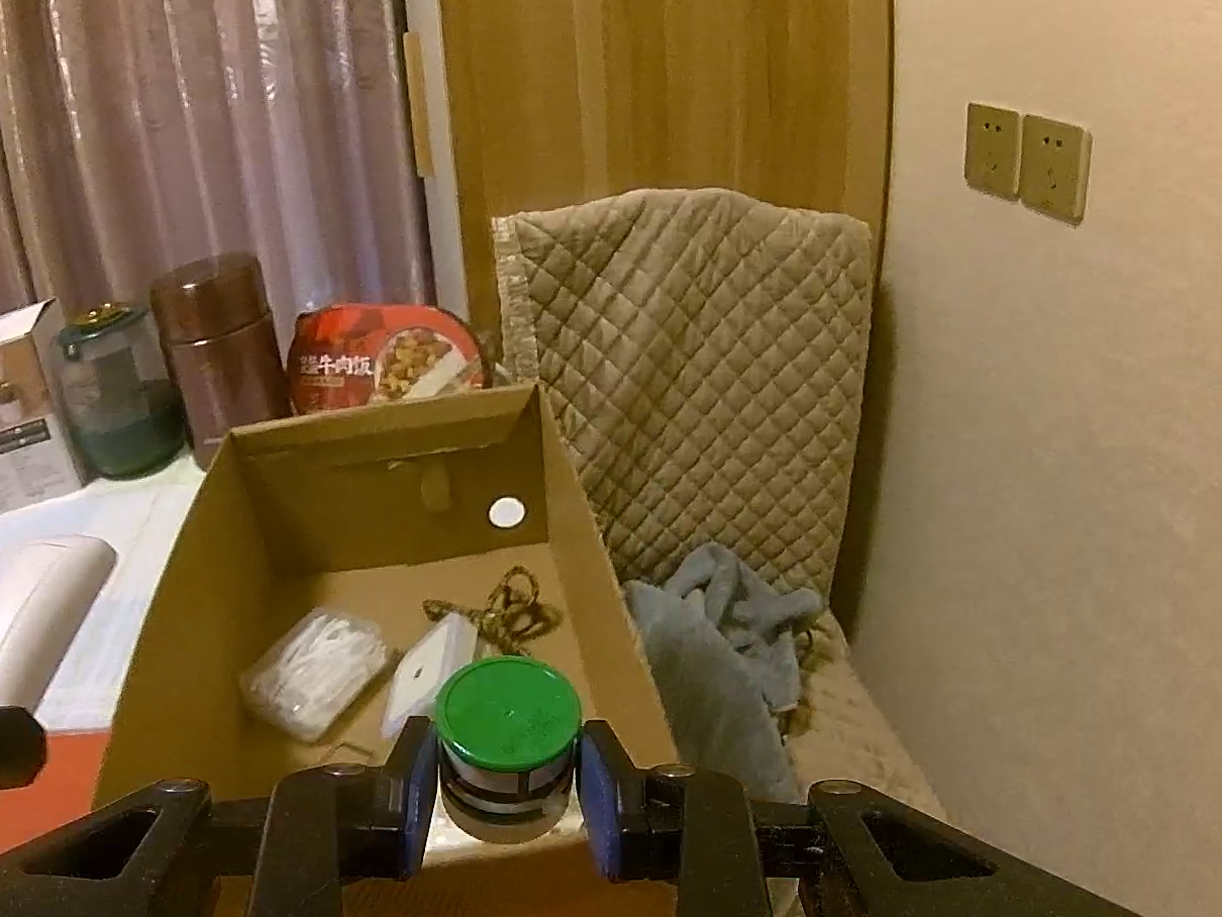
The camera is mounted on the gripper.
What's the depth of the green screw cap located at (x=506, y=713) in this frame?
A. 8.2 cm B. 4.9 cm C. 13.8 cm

C

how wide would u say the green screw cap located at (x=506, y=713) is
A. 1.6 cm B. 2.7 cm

B

